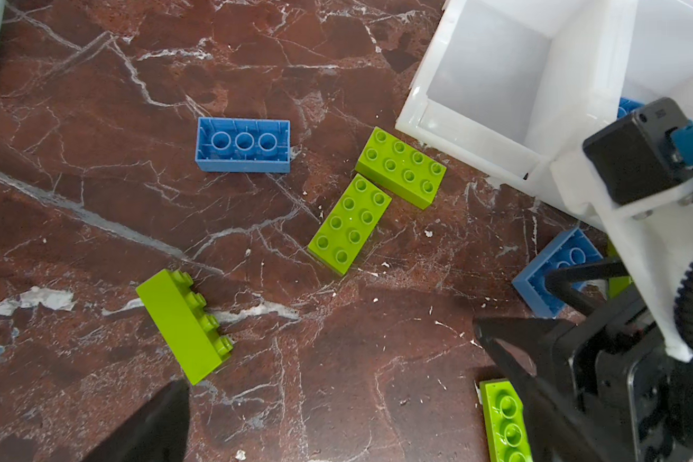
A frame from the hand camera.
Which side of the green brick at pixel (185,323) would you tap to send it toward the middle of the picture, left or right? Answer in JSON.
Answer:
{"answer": "left"}
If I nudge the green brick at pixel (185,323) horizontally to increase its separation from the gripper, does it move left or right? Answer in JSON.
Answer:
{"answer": "left"}
